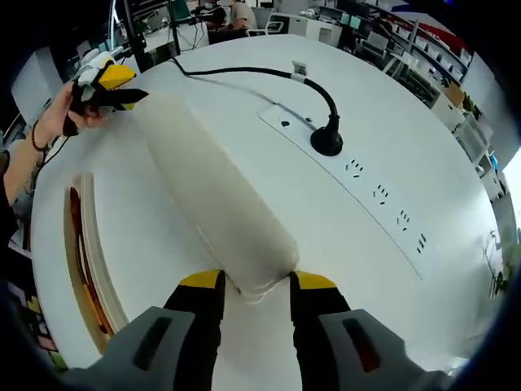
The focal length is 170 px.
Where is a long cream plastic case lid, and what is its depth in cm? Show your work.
Pixel: (213, 191)
Endpoints: (183, 212), (239, 170)
Size in pixels = sqrt((239 - 183)**2 + (212 - 170)**2) = 70 px
Real size ~ 6.4 cm
Distance from the camera = focal length * real size / size in pixels = 170 * 6.4 / 70 = 15.5 cm
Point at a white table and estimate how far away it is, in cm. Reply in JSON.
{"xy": [382, 270], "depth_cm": 11.7}
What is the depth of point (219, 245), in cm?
12.8
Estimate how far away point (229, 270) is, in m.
0.12
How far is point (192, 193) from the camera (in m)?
0.15
